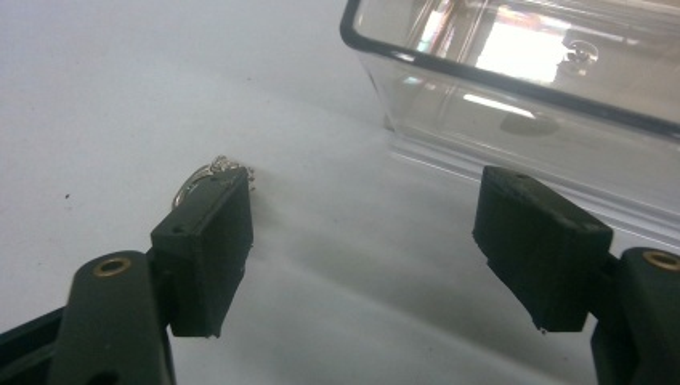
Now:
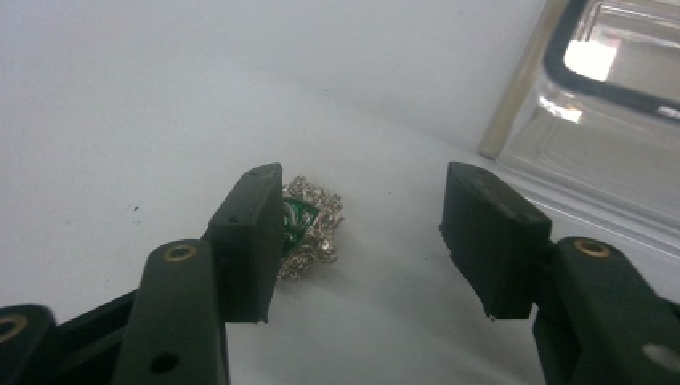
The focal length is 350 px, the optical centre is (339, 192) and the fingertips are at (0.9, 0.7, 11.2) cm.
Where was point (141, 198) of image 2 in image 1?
[72, 186]
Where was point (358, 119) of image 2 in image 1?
[278, 102]
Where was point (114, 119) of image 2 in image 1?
[44, 114]
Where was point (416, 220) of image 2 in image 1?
[327, 188]
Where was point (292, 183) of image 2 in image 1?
[214, 162]
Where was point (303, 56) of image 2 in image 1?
[229, 48]
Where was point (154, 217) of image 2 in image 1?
[86, 203]
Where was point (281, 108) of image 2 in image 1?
[207, 96]
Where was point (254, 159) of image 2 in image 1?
[181, 144]
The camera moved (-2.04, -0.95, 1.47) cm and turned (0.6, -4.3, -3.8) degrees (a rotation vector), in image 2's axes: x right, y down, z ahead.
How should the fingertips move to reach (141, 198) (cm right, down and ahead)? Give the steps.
Same point in image 1: (72, 186)
Lens distortion: small
With the camera's turn undone = (72, 186) rotated by (-0.6, 4.3, 3.8) degrees = (112, 174)
Parallax in x = 112 − 141 = -29 px
Pixels from centre = 112 − 339 = -227 px
Depth = (focal length × move right − pixels from centre × move ahead) ÷ parallax = (350 × (-2.04) − (-227) × 1.47) ÷ (-29) = (-714 − (-333.69)) ÷ (-29) = -380.31 ÷ (-29) = 13.1 cm
Right of the camera = (x − centre x) × depth ÷ focal length = (141 − 339) × 13.1 ÷ 350 = -7.4 cm
Down from the camera = (y − centre y) × depth ÷ focal length = (198 − 192) × 13.1 ÷ 350 = 0.2 cm
Offset = (right, down, depth) − fingertips = (-7.4, 0.2, 13.1) − (0.9, 0.7, 11.2) = (-8.3, -0.5, 1.9) cm
Between the fingers? no
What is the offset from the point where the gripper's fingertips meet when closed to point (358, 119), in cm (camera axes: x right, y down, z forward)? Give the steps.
Same point in image 1: (278, 102)
Lens distortion: small
With the camera's turn undone = (278, 102) rotated by (-0.6, 4.3, 3.8) degrees = (311, 104)
Parallax in x = 311 − 358 = -47 px
Pixels from centre = 311 − 339 = -28 px
Depth = (focal length × move right − pixels from centre × move ahead) ÷ parallax = (350 × (-2.04) − (-28) × 1.47) ÷ (-47) = (-714 − (-41.16)) ÷ (-47) = -672.84 ÷ (-47) = 14.3 cm
Right of the camera = (x − centre x) × depth ÷ focal length = (358 − 339) × 14.3 ÷ 350 = 0.8 cm
Down from the camera = (y − centre y) × depth ÷ focal length = (119 − 192) × 14.3 ÷ 350 = -3.0 cm
Offset = (right, down, depth) − fingertips = (0.8, -3.0, 14.3) − (0.9, 0.7, 11.2) = (-0.1, -3.7, 3.1) cm
Between the fingers? no
